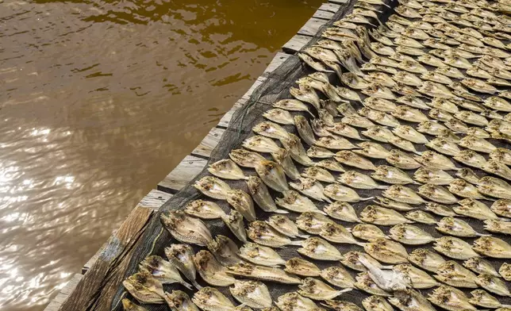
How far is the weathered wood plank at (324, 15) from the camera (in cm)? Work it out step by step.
Endpoints: (314, 13), (332, 16)
True span ≈ 23.4 cm
Span in pixels = √((332 − 314)² + (16 − 13)²) = 18 px
Focal length ≈ 460 px
Distance from the camera = focal length × true span ÷ span in pixels = 460 × 23.4 ÷ 18 = 598.0 cm
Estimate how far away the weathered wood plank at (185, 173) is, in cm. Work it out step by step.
Endpoints: (166, 191), (200, 157)
True span ≈ 35.4 cm
Span in pixels = √((200 − 166)² + (191 − 157)²) = 48 px
Distance from the camera = focal length × true span ÷ span in pixels = 460 × 35.4 ÷ 48 = 339.2 cm
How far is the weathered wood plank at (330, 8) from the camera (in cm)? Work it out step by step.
Endpoints: (320, 5), (338, 9)
True span ≈ 23.5 cm
Span in pixels = √((338 − 320)² + (9 − 5)²) = 18 px
Distance from the camera = focal length × true span ÷ span in pixels = 460 × 23.5 ÷ 18 = 600.6 cm
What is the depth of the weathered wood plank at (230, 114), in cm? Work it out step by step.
Endpoints: (242, 98), (220, 127)
True span ≈ 32.5 cm
Span in pixels = √((242 − 220)² + (127 − 98)²) = 36 px
Distance from the camera = focal length × true span ÷ span in pixels = 460 × 32.5 ÷ 36 = 415.3 cm
